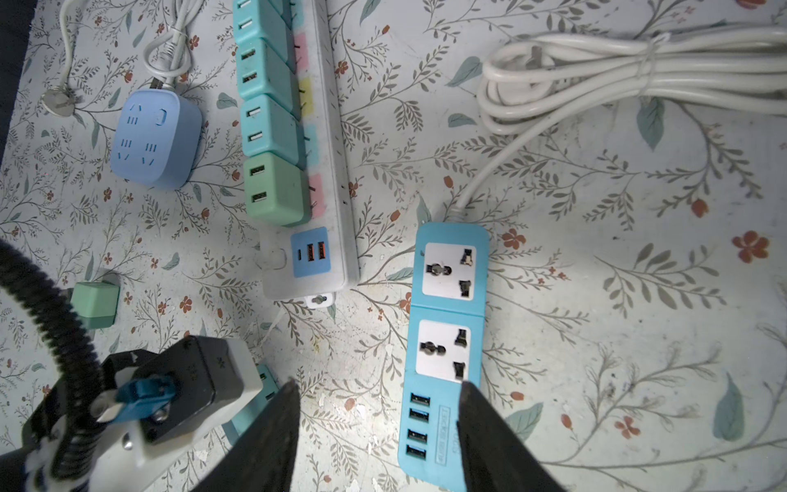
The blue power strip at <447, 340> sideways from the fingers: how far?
I'd say 4.7 centimeters to the right.
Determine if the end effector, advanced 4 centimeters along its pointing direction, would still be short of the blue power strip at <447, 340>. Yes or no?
yes
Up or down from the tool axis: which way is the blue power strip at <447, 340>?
The gripper should go down.
